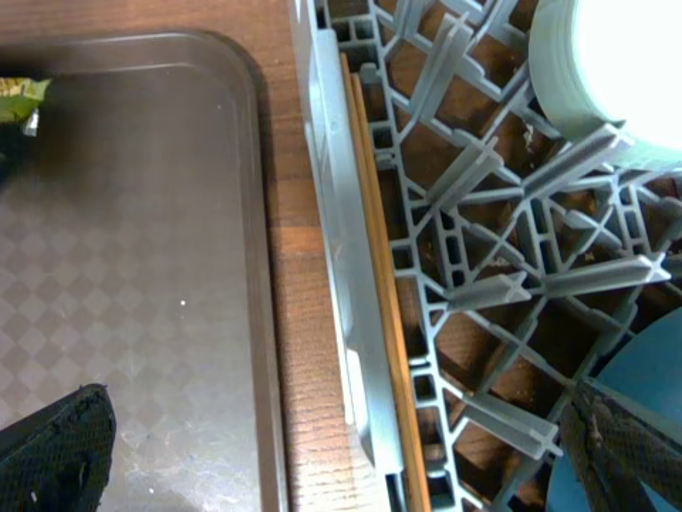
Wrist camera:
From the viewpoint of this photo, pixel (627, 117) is 18 centimeters away.
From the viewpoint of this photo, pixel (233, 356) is 25 centimeters away.
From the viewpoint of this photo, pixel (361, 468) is 24 centimeters away.
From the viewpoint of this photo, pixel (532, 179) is 24 centimeters away.
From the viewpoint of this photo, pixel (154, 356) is 25 centimeters away.
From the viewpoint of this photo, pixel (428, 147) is 27 centimeters away.
